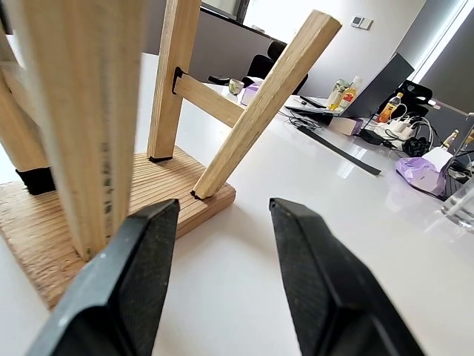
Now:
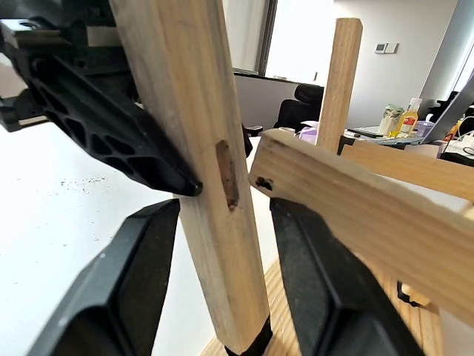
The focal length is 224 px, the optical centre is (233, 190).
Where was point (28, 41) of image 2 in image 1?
out of view
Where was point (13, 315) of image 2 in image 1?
out of view
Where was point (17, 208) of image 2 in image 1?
out of view
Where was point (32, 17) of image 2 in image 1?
out of view
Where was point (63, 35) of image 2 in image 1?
out of view
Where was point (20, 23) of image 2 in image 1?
out of view
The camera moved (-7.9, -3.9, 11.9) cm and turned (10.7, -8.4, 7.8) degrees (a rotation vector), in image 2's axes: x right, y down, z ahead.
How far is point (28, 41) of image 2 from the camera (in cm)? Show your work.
In image 1: out of view, so can't triangulate
Depth ≈ 8.0 cm
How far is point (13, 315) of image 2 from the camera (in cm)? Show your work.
In image 1: out of view, so can't triangulate
Depth ≈ 15.8 cm
